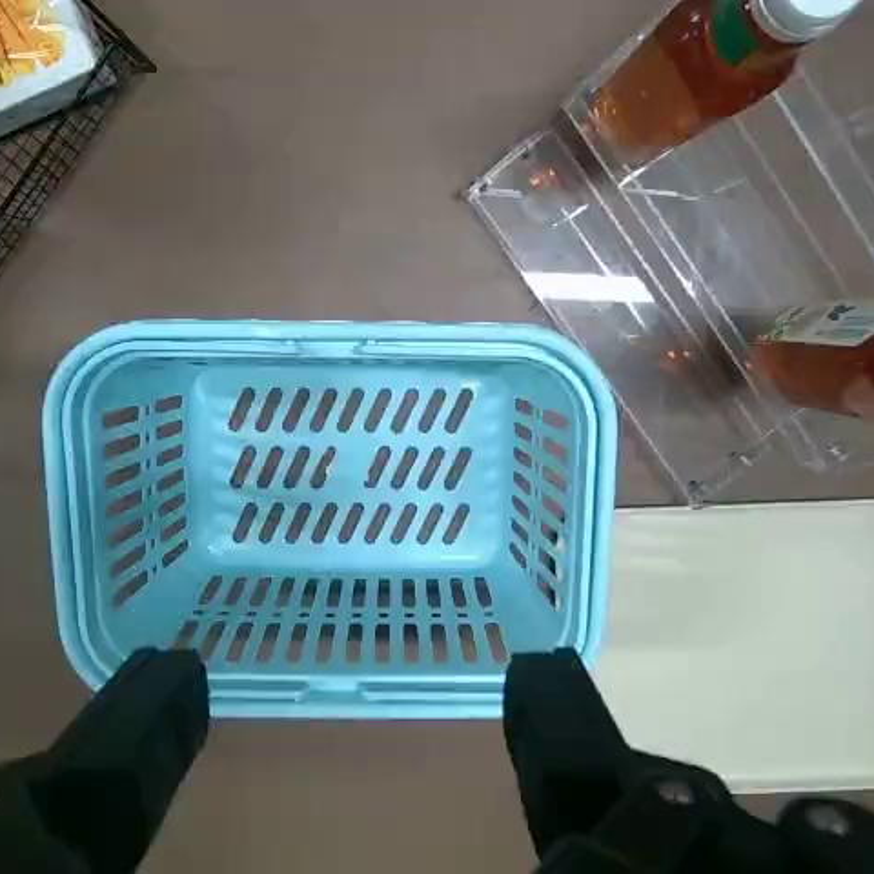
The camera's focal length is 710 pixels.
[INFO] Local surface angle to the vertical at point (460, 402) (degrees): 88
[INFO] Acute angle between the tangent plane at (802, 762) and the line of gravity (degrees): 89
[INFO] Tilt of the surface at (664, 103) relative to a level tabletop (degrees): 90
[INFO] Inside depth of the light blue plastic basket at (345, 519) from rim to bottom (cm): 17.9
